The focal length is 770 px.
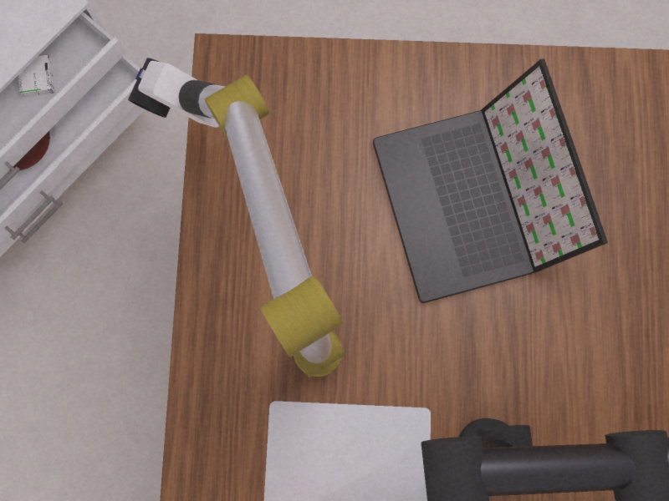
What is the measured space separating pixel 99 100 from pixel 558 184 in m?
1.185

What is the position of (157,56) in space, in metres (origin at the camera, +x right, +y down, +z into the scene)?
(-0.512, -0.563, 2.214)

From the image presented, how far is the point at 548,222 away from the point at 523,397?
303 millimetres

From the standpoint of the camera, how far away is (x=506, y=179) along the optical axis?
1362 mm

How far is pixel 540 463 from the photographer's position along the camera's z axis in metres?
0.995

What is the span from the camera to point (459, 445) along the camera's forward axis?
0.972m

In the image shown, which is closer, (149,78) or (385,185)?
(149,78)

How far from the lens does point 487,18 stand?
7.343 ft

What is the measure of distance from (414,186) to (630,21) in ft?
4.138

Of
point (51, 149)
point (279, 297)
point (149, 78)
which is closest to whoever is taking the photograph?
point (279, 297)

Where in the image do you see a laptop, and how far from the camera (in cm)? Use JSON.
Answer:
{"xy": [489, 191], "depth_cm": 136.4}

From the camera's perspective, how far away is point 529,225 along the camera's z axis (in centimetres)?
132.4

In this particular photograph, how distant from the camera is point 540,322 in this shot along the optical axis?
1334 millimetres

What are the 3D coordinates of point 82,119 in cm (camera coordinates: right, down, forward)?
(-62.4, -32.4, 189.2)

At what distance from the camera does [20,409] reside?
2.030m

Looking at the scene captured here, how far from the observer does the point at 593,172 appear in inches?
54.51

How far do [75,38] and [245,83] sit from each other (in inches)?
38.15
